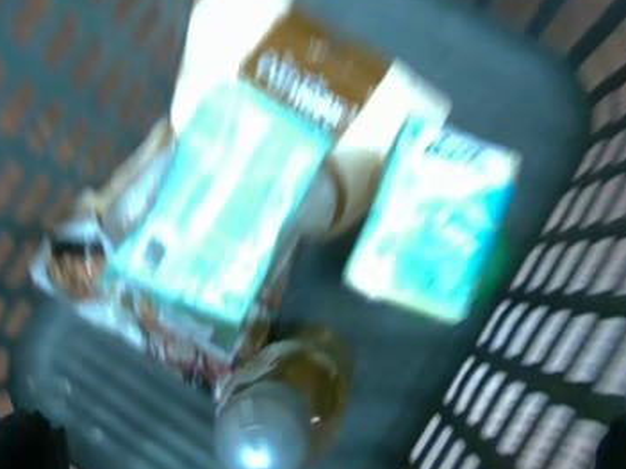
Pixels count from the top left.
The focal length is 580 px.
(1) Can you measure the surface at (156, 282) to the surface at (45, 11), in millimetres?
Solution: They're about 136 millimeters apart.
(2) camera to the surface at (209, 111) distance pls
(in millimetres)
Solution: About 307 millimeters.
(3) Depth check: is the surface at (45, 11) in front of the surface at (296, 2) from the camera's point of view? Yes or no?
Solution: Yes.
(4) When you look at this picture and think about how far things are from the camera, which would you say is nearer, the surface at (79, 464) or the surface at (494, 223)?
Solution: Pretty sure it's the surface at (494, 223).
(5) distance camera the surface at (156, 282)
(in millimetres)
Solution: 301 millimeters or so.
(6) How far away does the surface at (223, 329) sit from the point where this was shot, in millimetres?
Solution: I'd estimate 315 millimeters.
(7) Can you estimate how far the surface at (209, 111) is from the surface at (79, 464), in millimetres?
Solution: That's roughly 218 millimeters.
